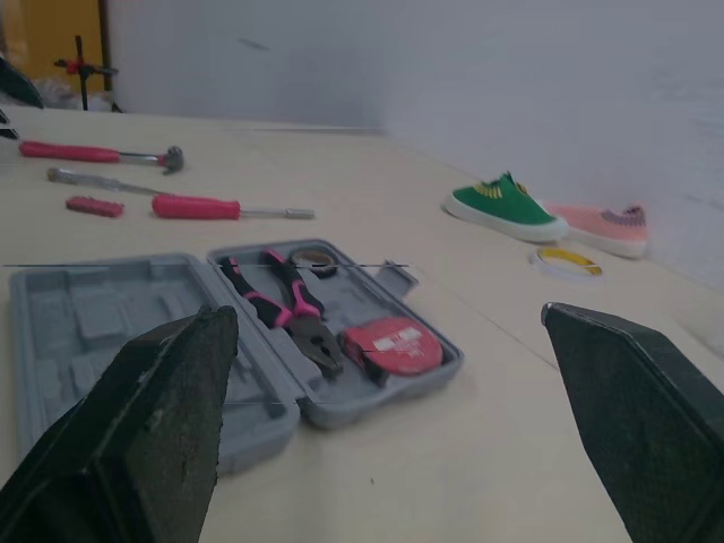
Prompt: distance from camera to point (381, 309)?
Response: About 35.3 cm

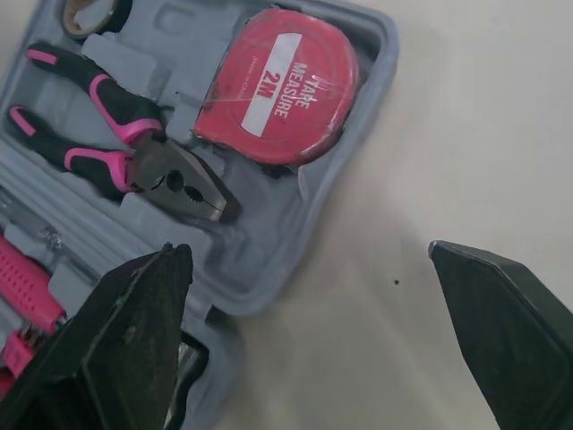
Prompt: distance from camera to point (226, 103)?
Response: About 13.6 cm

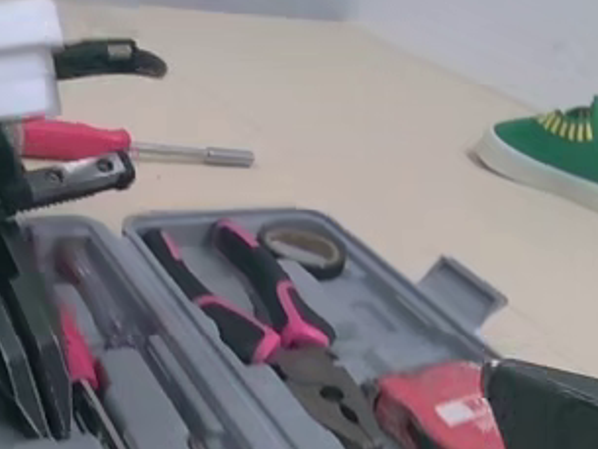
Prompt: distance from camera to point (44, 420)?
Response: About 22.1 cm

